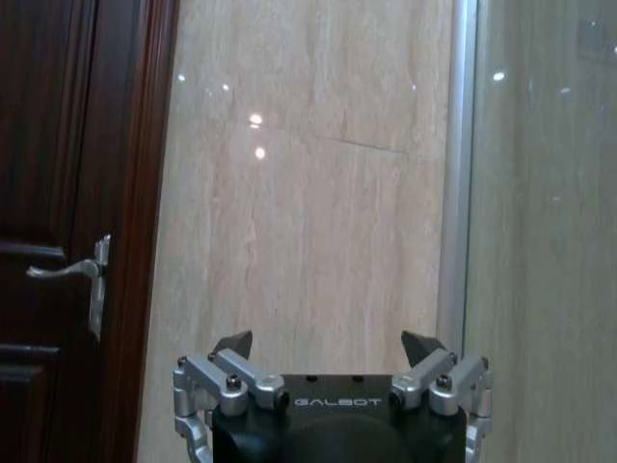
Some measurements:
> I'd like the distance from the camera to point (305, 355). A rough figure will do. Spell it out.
fifty-two centimetres
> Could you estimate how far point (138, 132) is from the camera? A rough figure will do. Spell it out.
fifty centimetres
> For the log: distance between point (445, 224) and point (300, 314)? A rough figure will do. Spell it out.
twenty-eight centimetres
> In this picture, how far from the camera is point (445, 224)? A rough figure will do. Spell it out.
fifty-five centimetres
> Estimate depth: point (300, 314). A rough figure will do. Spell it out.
fifty-two centimetres
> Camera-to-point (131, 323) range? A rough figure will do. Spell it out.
forty-eight centimetres
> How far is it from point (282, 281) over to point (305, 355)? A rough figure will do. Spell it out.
ten centimetres
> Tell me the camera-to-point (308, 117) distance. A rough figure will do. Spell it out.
fifty-three centimetres
